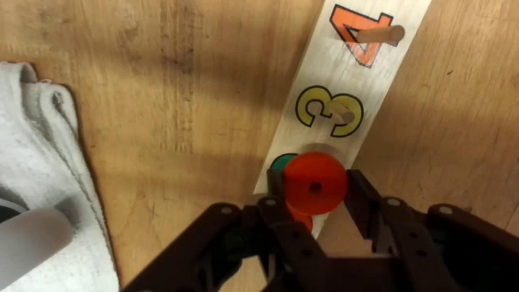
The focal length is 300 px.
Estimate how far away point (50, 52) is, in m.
0.18
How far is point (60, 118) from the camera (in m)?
0.18
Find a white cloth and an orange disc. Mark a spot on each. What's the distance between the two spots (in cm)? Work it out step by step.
White cloth: pixel (46, 179), depth ≈ 19.2 cm
Orange disc: pixel (314, 172), depth ≈ 16.2 cm
Difference across the image ≈ 16.8 cm
Depth difference = 19.2 - 16.2 = 3.0 cm
Distance = sqrt(difference across the image^2 + depth difference^2) = sqrt(16.8^2 + 3.0^2) = 17.1 cm
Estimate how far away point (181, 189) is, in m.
0.21
